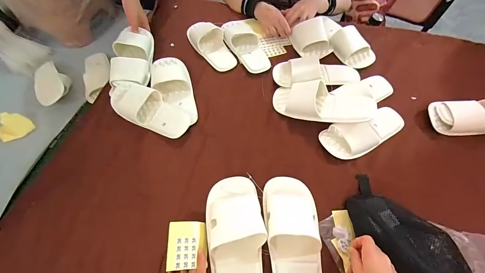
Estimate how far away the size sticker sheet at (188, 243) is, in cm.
46.3
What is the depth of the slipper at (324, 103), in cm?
62.5
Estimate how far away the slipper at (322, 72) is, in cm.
69.8
